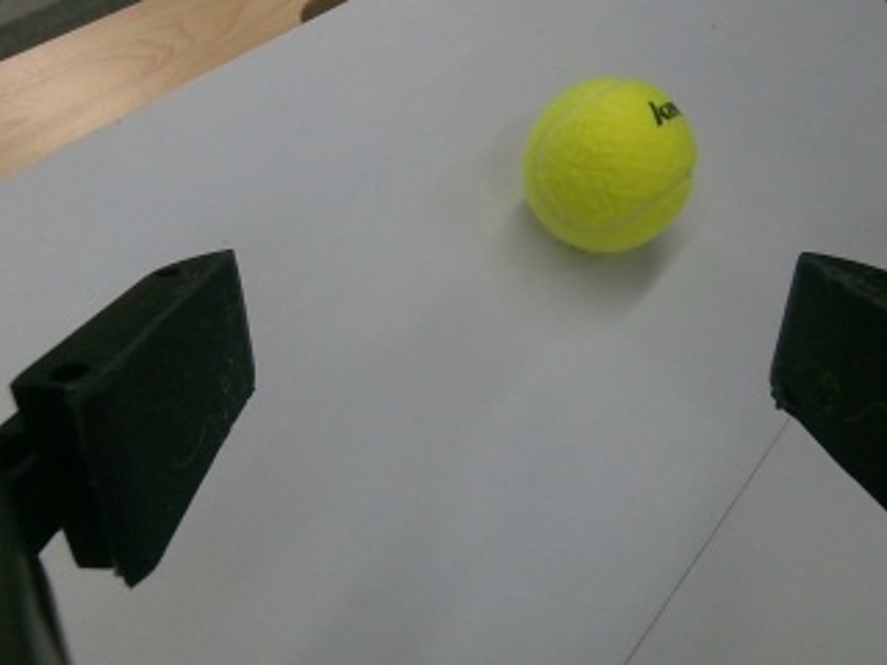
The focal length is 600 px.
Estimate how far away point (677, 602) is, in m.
0.191
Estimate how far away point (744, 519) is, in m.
0.207
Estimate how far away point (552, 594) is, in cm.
18.9
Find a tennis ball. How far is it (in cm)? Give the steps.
Location: (611, 142)
Edges: (609, 78), (609, 250)
Size in pixels = 250 − 78 = 172 px
True size ≈ 6.2 cm
Distance = focal length × true size / size in pixels = 600 × 6.2 / 172 = 21.6 cm
